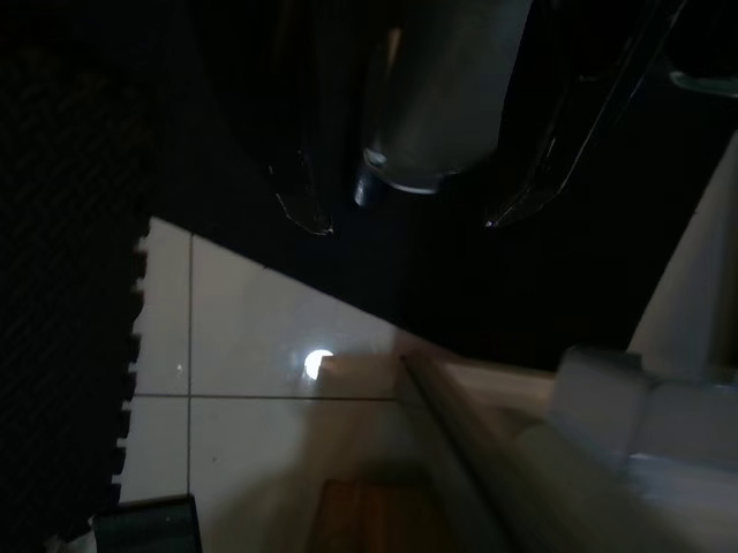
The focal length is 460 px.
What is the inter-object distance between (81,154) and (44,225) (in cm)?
9.1

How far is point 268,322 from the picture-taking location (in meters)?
0.640

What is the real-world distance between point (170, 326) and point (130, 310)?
0.176 feet

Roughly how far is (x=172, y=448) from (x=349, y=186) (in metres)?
0.451

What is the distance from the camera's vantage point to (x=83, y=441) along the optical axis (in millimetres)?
565

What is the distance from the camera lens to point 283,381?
655 mm

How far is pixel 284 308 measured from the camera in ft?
2.101

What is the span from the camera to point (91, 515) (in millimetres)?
599

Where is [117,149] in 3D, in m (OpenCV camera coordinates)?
(-0.303, -0.162, 0.536)

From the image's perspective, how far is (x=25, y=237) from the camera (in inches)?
17.98

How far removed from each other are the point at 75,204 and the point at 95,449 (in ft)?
1.042

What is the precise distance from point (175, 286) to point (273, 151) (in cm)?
59.3

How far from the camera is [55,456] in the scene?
20.95 inches

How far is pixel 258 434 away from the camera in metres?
0.660

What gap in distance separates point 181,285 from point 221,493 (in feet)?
1.030

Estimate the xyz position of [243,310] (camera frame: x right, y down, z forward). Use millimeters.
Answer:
(-177, 36, 633)

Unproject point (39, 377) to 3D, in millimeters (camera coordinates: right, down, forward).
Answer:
(-366, 102, 495)

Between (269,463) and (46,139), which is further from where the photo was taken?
(269,463)

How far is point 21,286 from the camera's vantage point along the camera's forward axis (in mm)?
460
